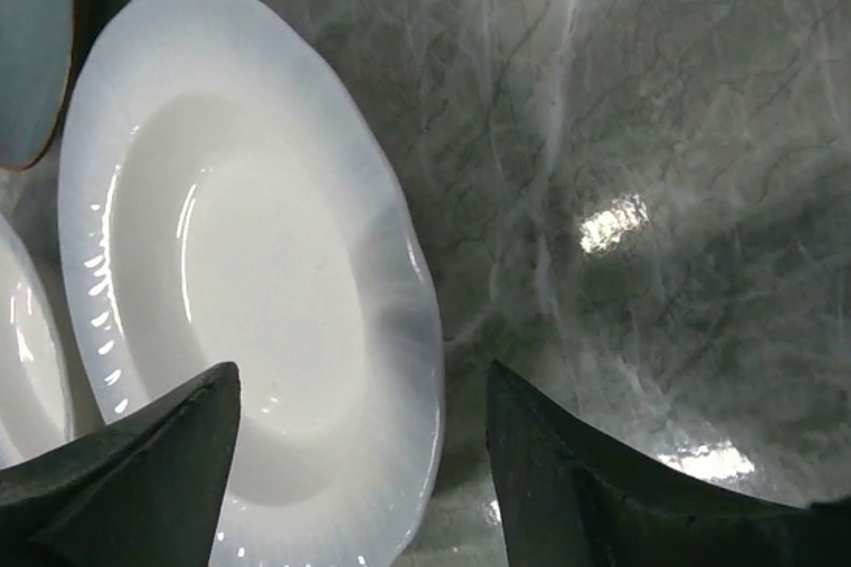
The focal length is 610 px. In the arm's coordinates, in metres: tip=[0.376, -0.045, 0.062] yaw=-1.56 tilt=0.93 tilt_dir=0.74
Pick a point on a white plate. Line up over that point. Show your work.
White plate: at (236, 222)
Going straight down, the gripper lands at: (386, 366)
Offset right in the picture ≈ -0.100 m
Offset up in the picture ≈ 0.028 m
Picture right, in the arm's axes = (cos(yaw), sin(yaw)) = (cos(-1.56), sin(-1.56)) = (0.011, -1.000)
Picture up, in the arm's axes = (-sin(yaw), cos(yaw)) = (1.000, 0.011)
Move = offset right · picture right + offset up · picture up = -0.100 · (0.011, -1.000) + 0.028 · (1.000, 0.011) = (0.027, 0.100) m
New position = tip + move = (0.376, -0.045) + (0.027, 0.100) = (0.403, 0.055) m
Distance to move = √(0.027² + 0.100²) = 0.104 m
Already lined up (within 0.02 m)? 0.104 ≥ 0.02, so no
